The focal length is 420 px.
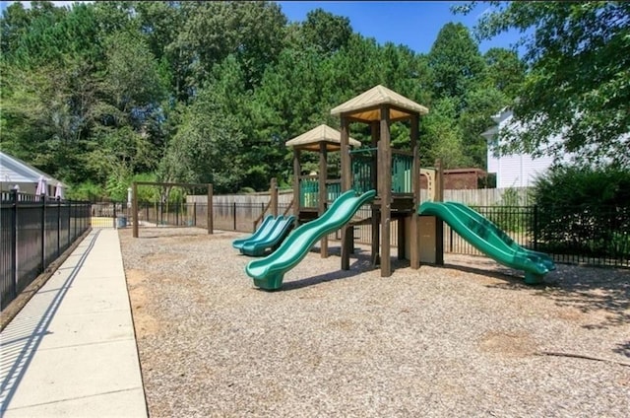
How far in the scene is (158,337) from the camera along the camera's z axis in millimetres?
4551

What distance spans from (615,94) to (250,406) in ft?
17.7

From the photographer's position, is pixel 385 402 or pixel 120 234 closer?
pixel 385 402

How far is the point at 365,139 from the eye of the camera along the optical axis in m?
23.9

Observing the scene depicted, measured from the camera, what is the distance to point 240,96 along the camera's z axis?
31562 millimetres

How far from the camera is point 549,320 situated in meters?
5.09

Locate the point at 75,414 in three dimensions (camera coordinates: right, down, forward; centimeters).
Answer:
(-162, 139, 283)

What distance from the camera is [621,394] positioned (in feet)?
10.3

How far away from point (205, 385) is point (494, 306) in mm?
4139

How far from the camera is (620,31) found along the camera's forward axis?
18.3 ft

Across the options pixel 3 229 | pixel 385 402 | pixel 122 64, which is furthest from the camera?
pixel 122 64

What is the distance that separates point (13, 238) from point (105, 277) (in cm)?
225

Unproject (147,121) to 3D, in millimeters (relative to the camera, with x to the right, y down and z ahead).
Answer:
(-15684, -8141, 39188)

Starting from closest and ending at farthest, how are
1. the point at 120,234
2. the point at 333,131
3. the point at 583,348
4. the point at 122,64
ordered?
the point at 583,348
the point at 333,131
the point at 120,234
the point at 122,64

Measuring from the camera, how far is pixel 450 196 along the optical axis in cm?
1744

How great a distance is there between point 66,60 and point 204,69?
12727 mm

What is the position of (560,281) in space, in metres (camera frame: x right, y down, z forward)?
(4.43, 1.30, 7.56)

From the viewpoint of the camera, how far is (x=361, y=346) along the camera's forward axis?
13.9 feet

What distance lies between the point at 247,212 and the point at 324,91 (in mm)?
11623

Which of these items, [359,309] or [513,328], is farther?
[359,309]

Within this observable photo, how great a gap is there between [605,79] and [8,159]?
25.8 meters

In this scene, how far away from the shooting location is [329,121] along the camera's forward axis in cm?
2519
